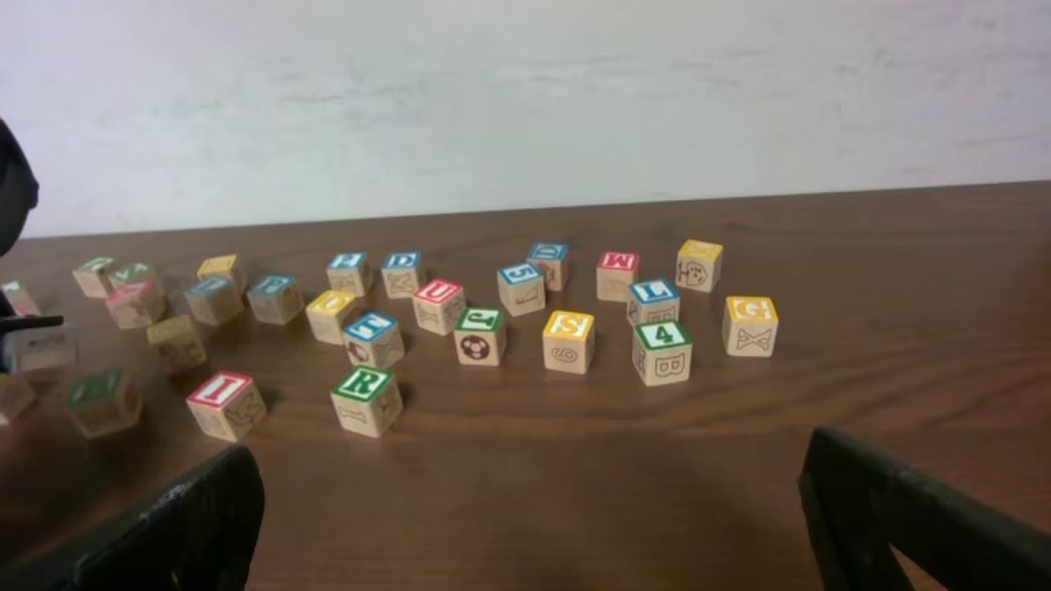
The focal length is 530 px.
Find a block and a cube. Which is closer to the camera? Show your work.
Block: at (227, 407), depth ≈ 32.7 cm
Cube: at (570, 325), depth ≈ 36.3 cm
Depths: 32.7 < 36.3
Closer: block
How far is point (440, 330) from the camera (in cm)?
41.7
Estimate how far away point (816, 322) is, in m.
0.392
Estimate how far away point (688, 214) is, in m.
0.570
